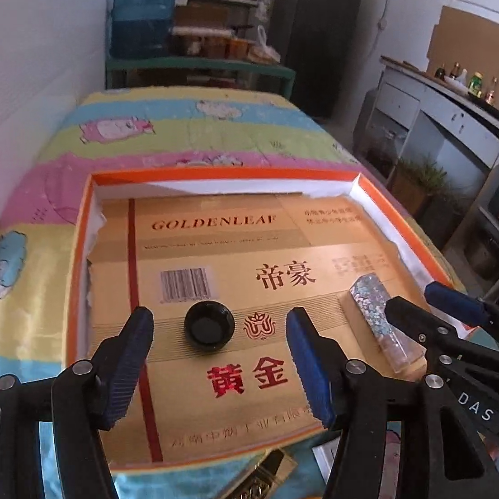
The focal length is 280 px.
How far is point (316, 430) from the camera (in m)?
0.11
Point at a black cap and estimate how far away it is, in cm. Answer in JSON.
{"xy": [209, 327], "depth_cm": 16.0}
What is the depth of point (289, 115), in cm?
53.8
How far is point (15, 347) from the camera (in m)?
0.14
